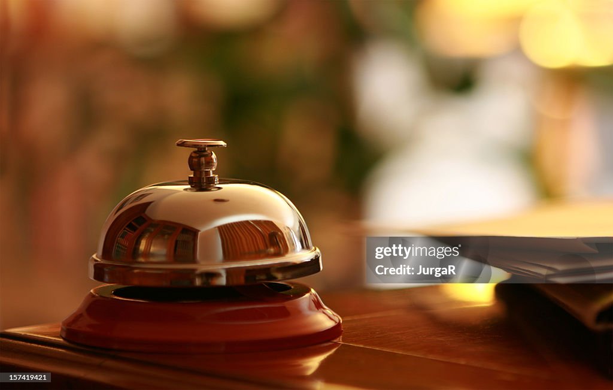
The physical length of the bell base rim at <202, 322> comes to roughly 8 cm.
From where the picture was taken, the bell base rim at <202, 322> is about 32 cm away.
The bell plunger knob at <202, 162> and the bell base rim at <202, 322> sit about 5 cm from each other.
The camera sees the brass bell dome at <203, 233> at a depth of 32 cm.
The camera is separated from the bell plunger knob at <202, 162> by 34 cm.
